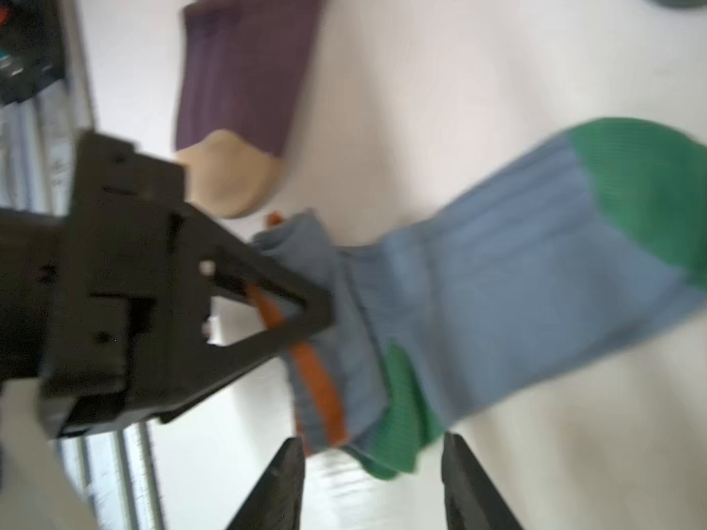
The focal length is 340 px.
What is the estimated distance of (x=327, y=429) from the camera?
0.159 m

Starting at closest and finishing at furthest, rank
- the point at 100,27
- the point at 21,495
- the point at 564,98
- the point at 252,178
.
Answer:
the point at 564,98 < the point at 252,178 < the point at 21,495 < the point at 100,27

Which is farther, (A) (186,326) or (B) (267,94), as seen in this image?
(B) (267,94)

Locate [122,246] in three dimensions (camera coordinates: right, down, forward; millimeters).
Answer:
(-65, -5, 100)

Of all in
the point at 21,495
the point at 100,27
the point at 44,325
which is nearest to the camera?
the point at 44,325

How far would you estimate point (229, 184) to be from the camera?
8.05 inches

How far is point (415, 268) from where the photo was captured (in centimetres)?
16.9

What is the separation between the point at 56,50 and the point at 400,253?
0.995ft

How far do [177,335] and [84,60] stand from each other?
0.276m

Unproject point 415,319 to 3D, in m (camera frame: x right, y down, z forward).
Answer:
(0.031, 0.025, 0.166)

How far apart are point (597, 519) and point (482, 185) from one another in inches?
5.74

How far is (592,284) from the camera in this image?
14.3 centimetres

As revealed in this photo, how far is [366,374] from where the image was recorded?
161 mm

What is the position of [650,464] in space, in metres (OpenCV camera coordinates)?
(0.124, 0.078, 0.136)

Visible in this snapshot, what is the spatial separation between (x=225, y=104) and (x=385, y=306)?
0.149 m

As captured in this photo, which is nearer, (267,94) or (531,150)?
(531,150)

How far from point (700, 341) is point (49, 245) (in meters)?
0.236

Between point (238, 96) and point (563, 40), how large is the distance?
181 mm

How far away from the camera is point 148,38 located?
0.252 m

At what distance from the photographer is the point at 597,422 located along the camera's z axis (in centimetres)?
14.3

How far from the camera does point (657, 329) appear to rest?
0.445 ft

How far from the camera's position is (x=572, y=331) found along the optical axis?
144 mm

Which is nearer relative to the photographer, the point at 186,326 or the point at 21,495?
the point at 186,326
